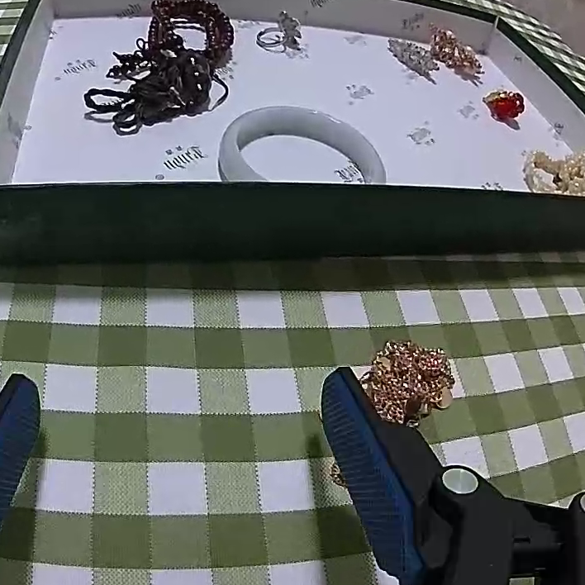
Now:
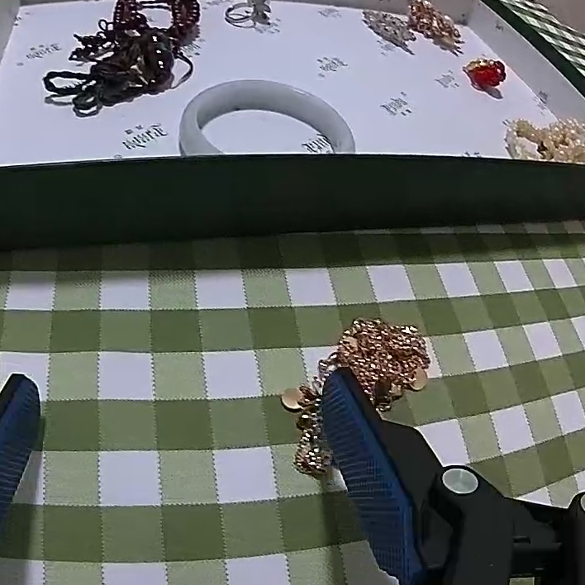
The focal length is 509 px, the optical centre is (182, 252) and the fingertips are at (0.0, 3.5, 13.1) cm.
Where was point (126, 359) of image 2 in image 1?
[173, 374]
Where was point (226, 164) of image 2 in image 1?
[268, 190]
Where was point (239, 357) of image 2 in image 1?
[279, 374]
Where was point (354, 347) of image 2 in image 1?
[387, 367]
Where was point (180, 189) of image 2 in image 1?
[222, 212]
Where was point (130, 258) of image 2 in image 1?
[173, 276]
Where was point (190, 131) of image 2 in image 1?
[230, 155]
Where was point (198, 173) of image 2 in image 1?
[241, 197]
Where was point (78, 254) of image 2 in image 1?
[123, 271]
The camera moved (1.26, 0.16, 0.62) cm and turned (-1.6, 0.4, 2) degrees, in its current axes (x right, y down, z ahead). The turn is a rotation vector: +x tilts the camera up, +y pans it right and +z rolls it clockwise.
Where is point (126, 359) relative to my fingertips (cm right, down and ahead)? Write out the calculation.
Same point in image 1: (173, 374)
Lens distortion: small
Without the rotation = (173, 374) rotated by (1.6, -0.4, -2) degrees = (174, 359)
Parallax in x = 174 - 126 = 48 px
Pixels from centre = 174 - 182 = -8 px
Depth = (focal length * move right - pixels from centre * move ahead) / parallax = (509 * 1.26 - (-8) * 0.62) / 48 = (641.34 - (-4.96)) / 48 = 646.3 / 48 = 13.5 cm
Right of the camera = (x - centre x) * depth / focal length = (126 - 182) * 13.5 / 509 = -1.5 cm
Down from the camera = (y - centre y) * depth / focal length = (359 - 252) * 13.5 / 509 = 2.8 cm
From the fingertips = (right, down, depth) - fingertips = (-1.5, 2.8, 13.5) - (0.0, 3.5, 13.1) = (-1.5, -0.7, 0.4) cm
Would closing now pinch that exact spot? maybe
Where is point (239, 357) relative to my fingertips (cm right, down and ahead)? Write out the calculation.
Same point in image 1: (279, 374)
Lens distortion: too large to triangulate
Estimated depth ~ 13.8 cm
Right of the camera = (x - centre x) * depth / focal length = (239 - 182) * 13.8 / 509 = 1.5 cm
Down from the camera = (y - centre y) * depth / focal length = (357 - 252) * 13.8 / 509 = 2.8 cm
From the fingertips = (right, down, depth) - fingertips = (1.5, 2.8, 13.8) - (0.0, 3.5, 13.1) = (1.5, -0.7, 0.7) cm
Would closing now pinch that exact spot? maybe
